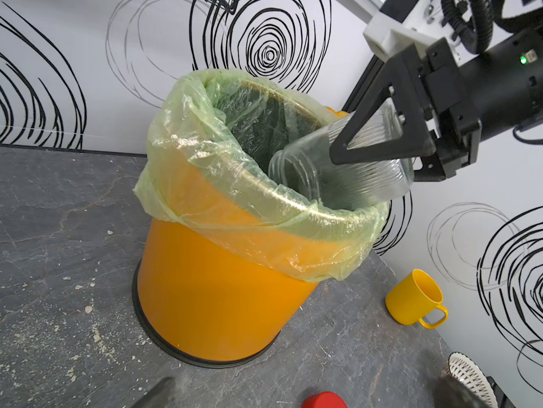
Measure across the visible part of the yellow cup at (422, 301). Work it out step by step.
True size ≈ 11.1 cm
Endpoints: (399, 322), (439, 287)
Apparent size = sqrt((439 - 399)^2 + (322 - 287)^2) = 53 px
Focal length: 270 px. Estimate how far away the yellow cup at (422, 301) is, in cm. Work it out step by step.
Depth = focal length * true size / apparent size = 270 * 11.1 / 53 = 56.5 cm
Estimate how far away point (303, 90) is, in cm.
70.2
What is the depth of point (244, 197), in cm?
20.1
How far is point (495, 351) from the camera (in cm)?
63.8
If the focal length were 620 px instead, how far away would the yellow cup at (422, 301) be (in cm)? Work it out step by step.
Depth = focal length * true size / apparent size = 620 * 11.1 / 53 = 129.8 cm
